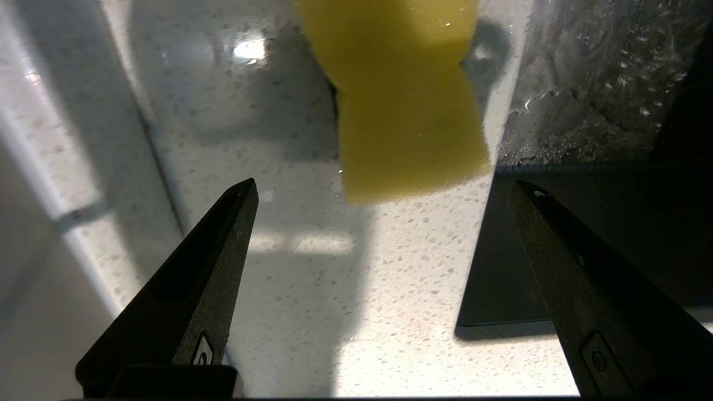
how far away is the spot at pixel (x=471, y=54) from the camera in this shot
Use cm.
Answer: Somewhere near 14.0 cm.
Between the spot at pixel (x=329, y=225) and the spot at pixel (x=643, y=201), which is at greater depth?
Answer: The spot at pixel (x=643, y=201).
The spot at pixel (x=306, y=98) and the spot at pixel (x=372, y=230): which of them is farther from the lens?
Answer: The spot at pixel (x=372, y=230) lies farther out.
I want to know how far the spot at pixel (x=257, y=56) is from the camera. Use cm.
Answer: The camera is 13.2 cm from the spot at pixel (x=257, y=56).
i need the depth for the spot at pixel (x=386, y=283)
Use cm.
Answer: About 21.1 cm.
